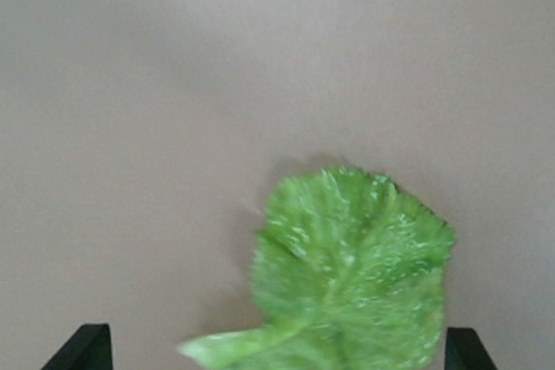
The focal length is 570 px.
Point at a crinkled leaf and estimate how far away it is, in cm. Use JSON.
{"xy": [353, 251], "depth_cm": 32.5}
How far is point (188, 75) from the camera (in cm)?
33.3
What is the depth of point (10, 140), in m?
0.346
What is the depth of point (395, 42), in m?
0.321
